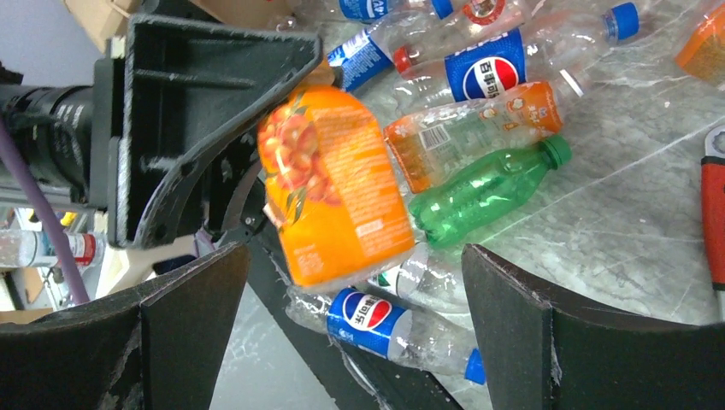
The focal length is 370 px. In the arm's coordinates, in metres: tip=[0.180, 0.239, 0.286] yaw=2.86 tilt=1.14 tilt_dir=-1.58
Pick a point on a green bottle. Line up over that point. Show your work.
Green bottle: pixel (483, 184)
Going straight down, the gripper lands at: (361, 250)
Error right in the picture ≈ 0.003 m
Error up in the picture ≈ 0.075 m
Picture right, in the arm's axes = (cos(yaw), sin(yaw)) = (cos(2.86), sin(2.86)) = (-0.961, 0.278)
Picture up, in the arm's axes = (-sin(yaw), cos(yaw)) = (-0.278, -0.961)
Move = error right × picture right + error up × picture up = 0.003 × (-0.961, 0.278) + 0.075 × (-0.278, -0.961) = (-0.024, -0.071) m
Target = tip + move = (0.180, 0.239) + (-0.024, -0.071) = (0.156, 0.168) m
Length of the move = √((-0.024)² + (-0.071)²) = 0.075 m
Lined up before moving (within 0.02 m)? 0.075 ≥ 0.02, so no
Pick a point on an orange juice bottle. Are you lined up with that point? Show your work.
Orange juice bottle: pixel (329, 184)
Going straight down, the gripper lands at: (361, 250)
Error right in the picture ≈ -0.011 m
Error up in the picture ≈ 0.028 m
Picture right, in the arm's axes = (cos(yaw), sin(yaw)) = (cos(2.86), sin(2.86)) = (-0.961, 0.278)
Picture up, in the arm's axes = (-sin(yaw), cos(yaw)) = (-0.278, -0.961)
Move = error right × picture right + error up × picture up = -0.011 × (-0.961, 0.278) + 0.028 × (-0.278, -0.961) = (0.003, -0.030) m
Target = tip + move = (0.180, 0.239) + (0.003, -0.030) = (0.183, 0.209) m
Length of the move = √(0.003² + (-0.030)²) = 0.030 m
Lined up (within 0.02 m)? 0.030 ≥ 0.02, so no
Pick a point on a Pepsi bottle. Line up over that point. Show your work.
Pepsi bottle: pixel (384, 320)
Going straight down, the gripper lands at: (361, 250)
Error right in the picture ≈ -0.105 m, after correcting for the viewing angle (in raw pixels, the point is right of the landing spot)
Error up in the picture ≈ -0.055 m
Picture right, in the arm's axes = (cos(yaw), sin(yaw)) = (cos(2.86), sin(2.86)) = (-0.961, 0.278)
Picture up, in the arm's axes = (-sin(yaw), cos(yaw)) = (-0.278, -0.961)
Move = error right × picture right + error up × picture up = -0.105 × (-0.961, 0.278) + (-0.055) × (-0.278, -0.961) = (0.116, 0.024) m
Target = tip + move = (0.180, 0.239) + (0.116, 0.024) = (0.296, 0.263) m
Length of the move = √(0.116² + 0.024²) = 0.118 m
Lined up before moving (within 0.02 m)? 0.118 ≥ 0.02, so no
